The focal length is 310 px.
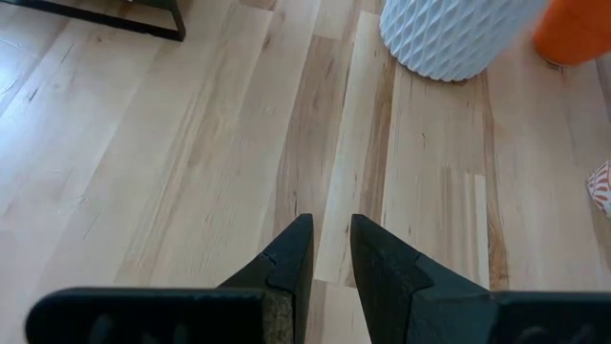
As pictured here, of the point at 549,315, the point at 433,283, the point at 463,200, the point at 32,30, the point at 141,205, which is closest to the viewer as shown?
the point at 549,315

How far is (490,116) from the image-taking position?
29.4cm

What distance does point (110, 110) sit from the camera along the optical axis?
0.834ft

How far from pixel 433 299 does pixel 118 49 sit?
1.075 feet

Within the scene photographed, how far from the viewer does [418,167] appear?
26.4cm

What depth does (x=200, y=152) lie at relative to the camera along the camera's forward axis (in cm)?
24.9

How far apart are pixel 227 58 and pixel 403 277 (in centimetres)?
27.5

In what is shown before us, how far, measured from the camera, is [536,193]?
266 millimetres

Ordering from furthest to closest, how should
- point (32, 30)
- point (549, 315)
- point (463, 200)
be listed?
1. point (32, 30)
2. point (463, 200)
3. point (549, 315)

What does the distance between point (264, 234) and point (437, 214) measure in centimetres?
13.9

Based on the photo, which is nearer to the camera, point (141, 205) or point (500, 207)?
point (141, 205)

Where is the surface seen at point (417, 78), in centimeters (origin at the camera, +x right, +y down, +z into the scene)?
(10.8, -9.4, 30.2)

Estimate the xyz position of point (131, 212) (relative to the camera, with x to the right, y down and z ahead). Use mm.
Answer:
(-129, 28, 224)

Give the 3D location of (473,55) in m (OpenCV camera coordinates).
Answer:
(0.144, -0.103, 0.267)

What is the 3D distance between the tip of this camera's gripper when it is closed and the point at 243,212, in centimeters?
13.7

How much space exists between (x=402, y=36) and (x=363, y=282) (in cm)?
25.6

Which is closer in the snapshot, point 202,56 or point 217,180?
point 217,180

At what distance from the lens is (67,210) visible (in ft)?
0.721

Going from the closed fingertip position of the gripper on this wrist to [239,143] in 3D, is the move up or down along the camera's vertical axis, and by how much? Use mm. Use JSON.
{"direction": "up", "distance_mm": 44}

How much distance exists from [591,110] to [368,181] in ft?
0.836

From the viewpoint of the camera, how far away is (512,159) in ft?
0.910

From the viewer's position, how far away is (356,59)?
0.304 metres

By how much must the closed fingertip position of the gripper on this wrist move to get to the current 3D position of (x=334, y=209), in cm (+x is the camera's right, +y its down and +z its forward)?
(1.1, 0.8, 13.2)

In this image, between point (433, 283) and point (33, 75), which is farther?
point (33, 75)

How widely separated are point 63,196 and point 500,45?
36.8 centimetres

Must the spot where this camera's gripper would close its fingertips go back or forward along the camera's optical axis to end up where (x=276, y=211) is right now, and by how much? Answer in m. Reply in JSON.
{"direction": "forward", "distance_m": 0.126}

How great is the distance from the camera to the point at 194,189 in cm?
23.6
